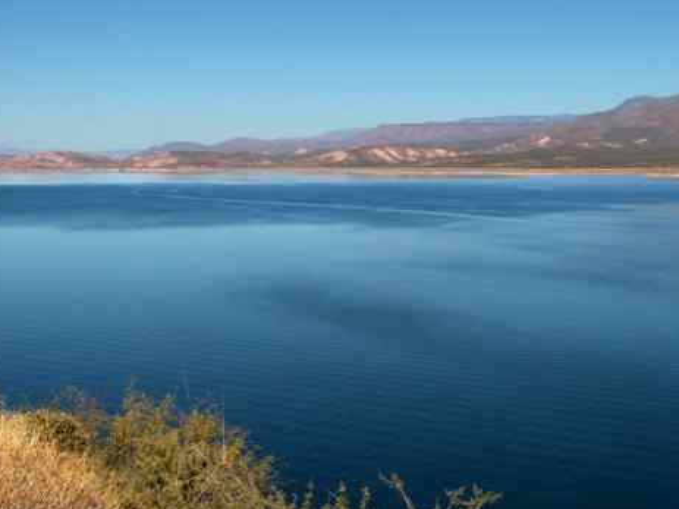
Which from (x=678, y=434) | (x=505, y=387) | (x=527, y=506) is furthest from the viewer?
(x=505, y=387)

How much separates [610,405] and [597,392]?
959mm

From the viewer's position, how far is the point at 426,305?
31.6 meters

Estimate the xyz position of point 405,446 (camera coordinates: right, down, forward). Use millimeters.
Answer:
(1280, 3715, 16685)

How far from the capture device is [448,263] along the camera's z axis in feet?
143

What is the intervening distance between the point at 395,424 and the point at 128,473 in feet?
25.7

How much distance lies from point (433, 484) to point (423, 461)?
1.17 m

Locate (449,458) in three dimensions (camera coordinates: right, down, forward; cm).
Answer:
(205, 380, 1602)

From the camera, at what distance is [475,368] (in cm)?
2233

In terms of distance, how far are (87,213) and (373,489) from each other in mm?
69960

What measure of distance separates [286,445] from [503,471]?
429cm

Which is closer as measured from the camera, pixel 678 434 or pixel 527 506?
pixel 527 506

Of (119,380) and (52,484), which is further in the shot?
(119,380)

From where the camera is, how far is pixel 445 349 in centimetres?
2447

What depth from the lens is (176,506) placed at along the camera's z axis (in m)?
9.80

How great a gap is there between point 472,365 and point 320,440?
22.2ft

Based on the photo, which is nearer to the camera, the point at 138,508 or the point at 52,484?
the point at 52,484

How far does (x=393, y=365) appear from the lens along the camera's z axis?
22.8 meters

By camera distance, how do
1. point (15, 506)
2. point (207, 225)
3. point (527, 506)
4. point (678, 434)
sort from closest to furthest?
point (15, 506) → point (527, 506) → point (678, 434) → point (207, 225)

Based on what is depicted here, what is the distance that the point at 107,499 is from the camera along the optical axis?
8.68m

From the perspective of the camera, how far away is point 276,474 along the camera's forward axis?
46.3ft

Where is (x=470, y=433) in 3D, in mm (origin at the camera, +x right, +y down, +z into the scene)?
(2650, 3638, 17415)

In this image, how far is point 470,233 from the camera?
196 ft
